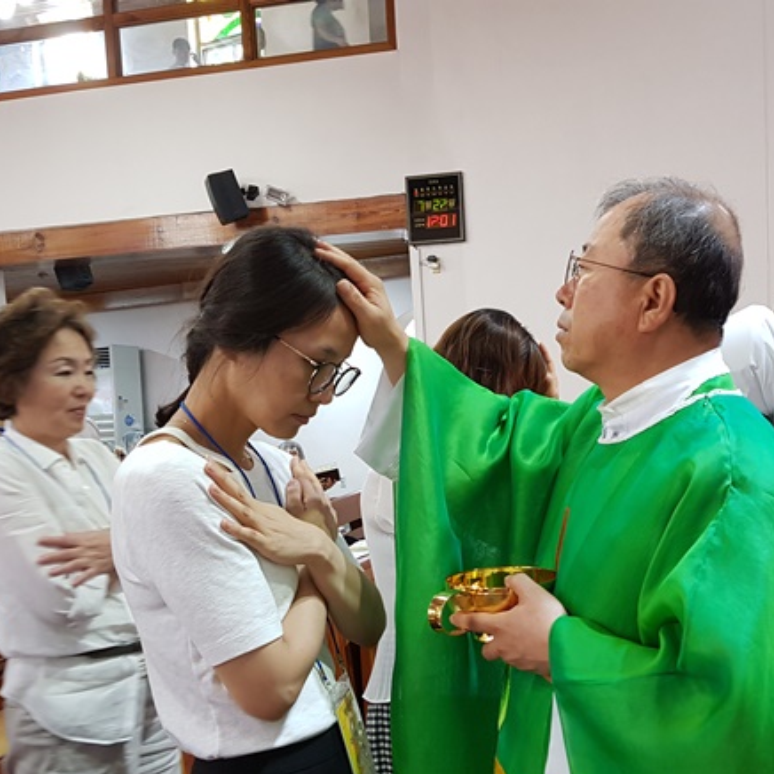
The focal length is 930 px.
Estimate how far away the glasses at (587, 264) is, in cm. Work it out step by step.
Opposite edges: (563, 279), (657, 274)
Real size ≈ 11.9 cm
Apparent size = sqrt((657 - 563)^2 + (279 - 274)^2) = 94 px
Depth = focal length * real size / apparent size = 930 * 11.9 / 94 = 117.7 cm
